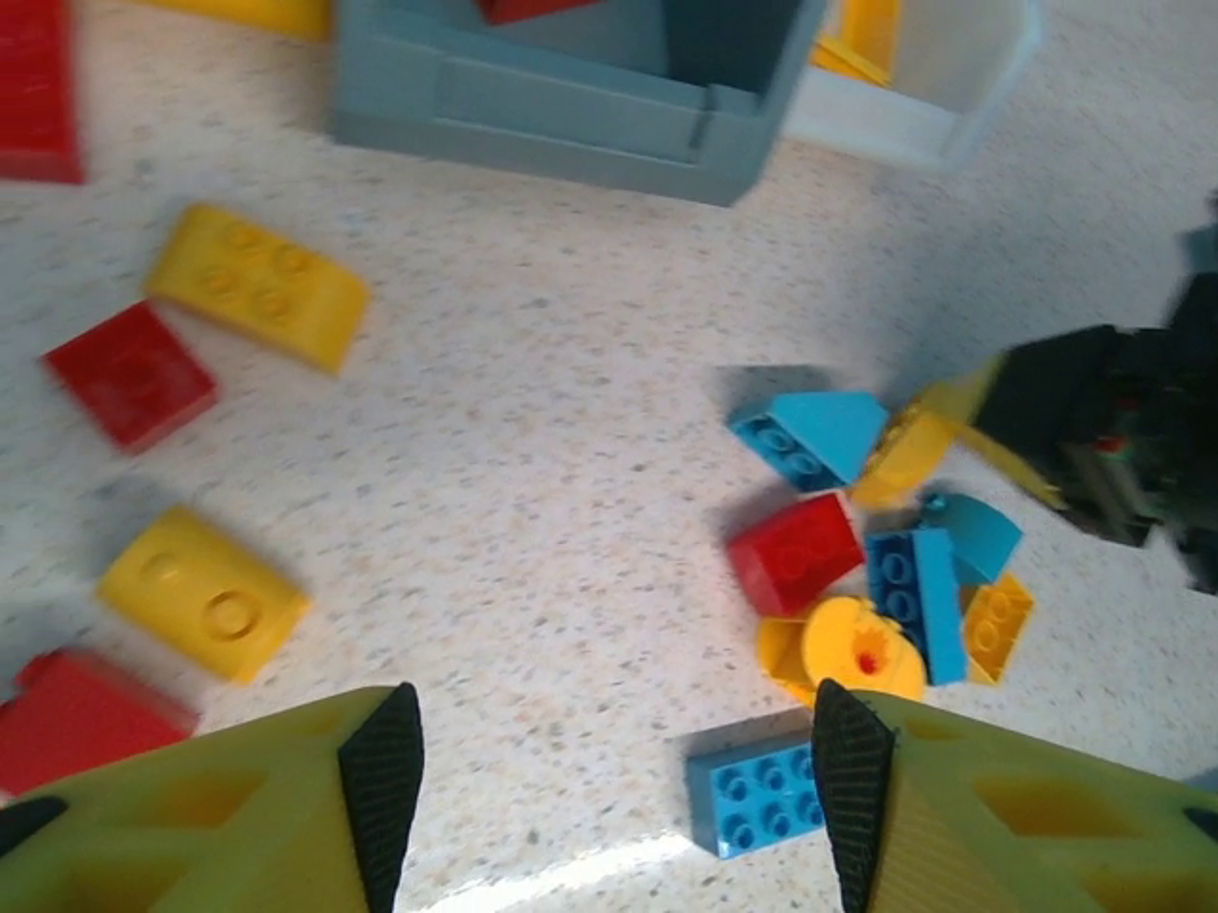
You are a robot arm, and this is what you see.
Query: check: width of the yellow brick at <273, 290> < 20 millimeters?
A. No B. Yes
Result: A.
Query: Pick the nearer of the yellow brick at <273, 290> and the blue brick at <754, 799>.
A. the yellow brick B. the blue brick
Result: A.
